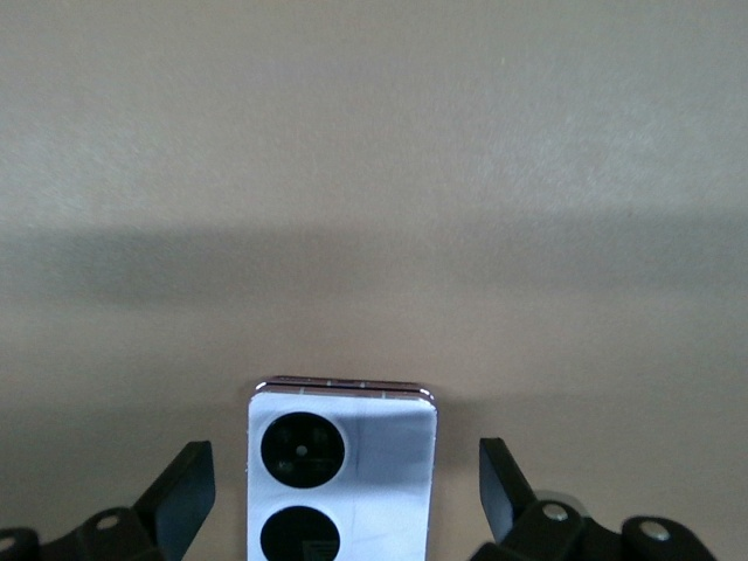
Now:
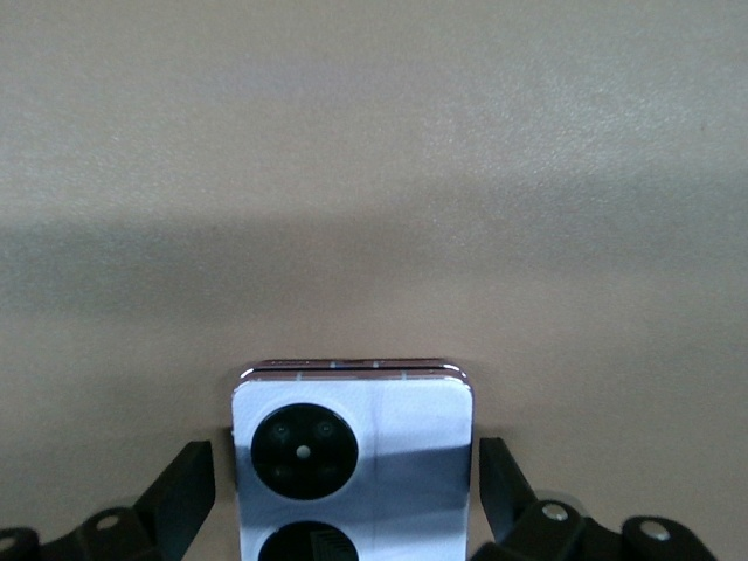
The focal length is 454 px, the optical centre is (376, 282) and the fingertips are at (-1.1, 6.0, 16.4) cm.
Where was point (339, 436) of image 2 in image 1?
[330, 440]
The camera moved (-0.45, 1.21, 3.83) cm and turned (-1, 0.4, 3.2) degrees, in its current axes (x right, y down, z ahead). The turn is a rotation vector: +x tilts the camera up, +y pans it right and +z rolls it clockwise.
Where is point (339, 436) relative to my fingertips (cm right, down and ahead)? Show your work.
Match in image 1: (330, 440)
Lens distortion: small
Corrected for the turn = (330, 440) rotated by (1, -0.4, -3.2) degrees = (336, 434)
Disparity in x = 336 - 339 = -3 px, too small to triangulate
Depth by eye ~ 13.4 cm
Right of the camera = (x - centre x) * depth / focal length = (339 - 376) * 13.4 / 454 = -1.1 cm
Down from the camera = (y - centre y) * depth / focal length = (436 - 282) * 13.4 / 454 = 4.5 cm
From the fingertips = (right, down, depth) - fingertips = (-1.1, 4.5, 13.4) - (-1.1, 6.0, 16.4) = (0.0, -1.5, -3.0) cm
Would the fingertips close on that exact spot? maybe
